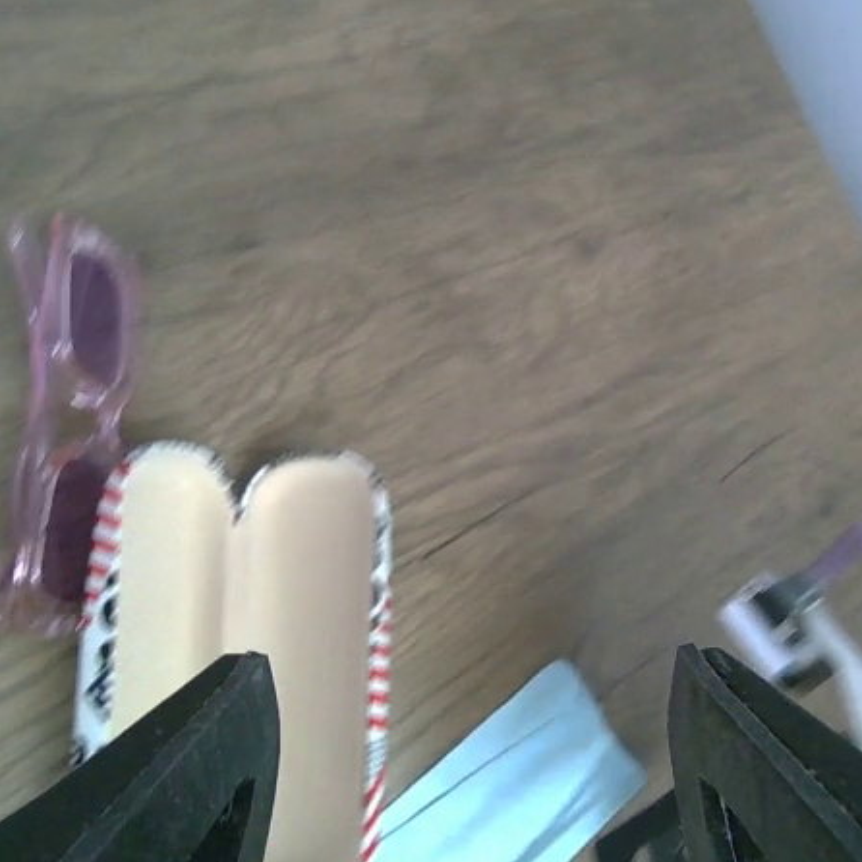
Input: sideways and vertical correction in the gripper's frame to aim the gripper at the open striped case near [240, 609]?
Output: left by 9.0 cm, down by 12.0 cm
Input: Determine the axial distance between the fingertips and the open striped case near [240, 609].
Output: approx. 16.5 cm
